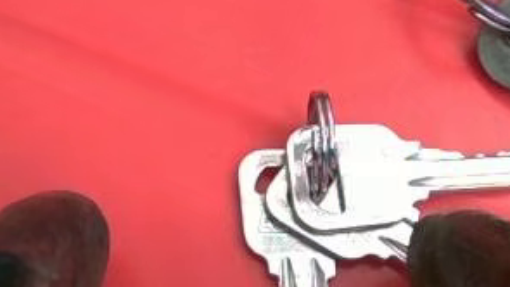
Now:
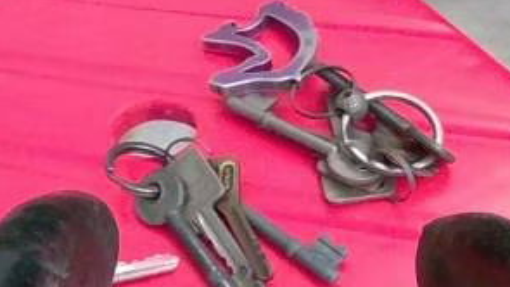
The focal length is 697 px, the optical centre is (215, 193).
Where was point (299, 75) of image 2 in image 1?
out of view
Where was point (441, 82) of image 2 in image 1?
out of view
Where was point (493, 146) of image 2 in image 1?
out of view
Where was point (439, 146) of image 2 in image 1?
out of view
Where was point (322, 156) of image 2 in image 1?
out of view
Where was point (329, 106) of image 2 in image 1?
out of view
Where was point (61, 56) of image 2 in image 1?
out of view
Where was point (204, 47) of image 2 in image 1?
out of view
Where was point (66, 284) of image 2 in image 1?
on the gripper
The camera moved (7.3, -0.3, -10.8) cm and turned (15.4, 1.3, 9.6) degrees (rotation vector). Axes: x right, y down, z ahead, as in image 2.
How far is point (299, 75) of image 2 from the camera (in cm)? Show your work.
Match in image 1: out of view, so can't triangulate
Estimated depth ~ 26.4 cm
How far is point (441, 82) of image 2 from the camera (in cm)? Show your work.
Match in image 1: out of view, so can't triangulate
Estimated depth ~ 26.4 cm
